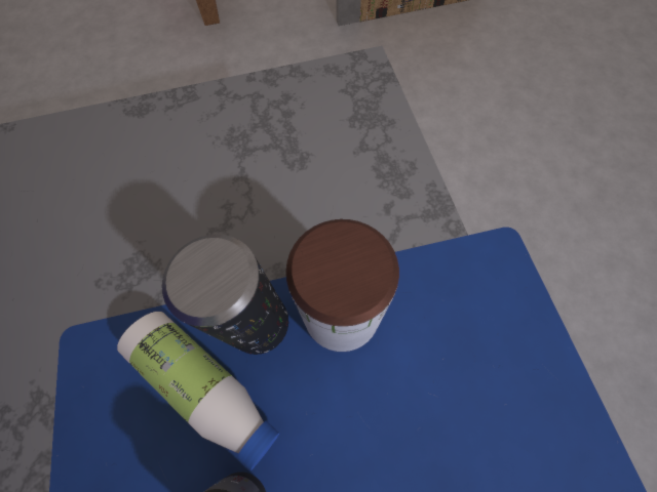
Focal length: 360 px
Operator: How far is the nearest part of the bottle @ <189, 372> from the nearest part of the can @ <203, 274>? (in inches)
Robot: 0.7 inches
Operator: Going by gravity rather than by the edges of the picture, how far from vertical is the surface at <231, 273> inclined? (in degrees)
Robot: 90°
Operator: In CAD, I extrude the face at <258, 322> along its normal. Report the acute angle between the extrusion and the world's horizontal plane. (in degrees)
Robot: 0°
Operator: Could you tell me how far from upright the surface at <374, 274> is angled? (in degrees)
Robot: 90°
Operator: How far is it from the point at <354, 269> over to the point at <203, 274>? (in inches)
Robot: 3.3 inches
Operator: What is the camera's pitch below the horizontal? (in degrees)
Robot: 67°
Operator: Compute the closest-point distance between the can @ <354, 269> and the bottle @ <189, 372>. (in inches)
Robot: 2.5 inches
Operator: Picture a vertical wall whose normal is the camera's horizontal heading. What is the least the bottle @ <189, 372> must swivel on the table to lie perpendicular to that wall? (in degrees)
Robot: 48°
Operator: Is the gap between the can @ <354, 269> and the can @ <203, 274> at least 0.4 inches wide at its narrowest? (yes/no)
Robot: yes
